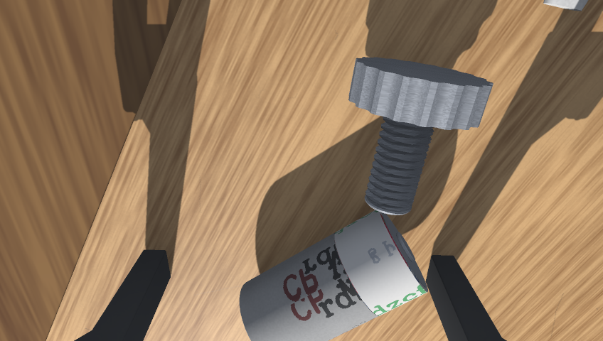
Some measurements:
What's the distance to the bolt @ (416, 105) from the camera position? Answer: It's about 9.7cm away.
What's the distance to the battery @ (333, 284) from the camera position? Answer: It's about 12.9cm away.
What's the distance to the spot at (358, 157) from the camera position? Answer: It's about 14.2cm away.
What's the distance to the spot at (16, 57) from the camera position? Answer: It's about 12.9cm away.
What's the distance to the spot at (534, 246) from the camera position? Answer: It's about 15.9cm away.
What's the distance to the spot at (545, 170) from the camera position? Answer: It's about 14.5cm away.
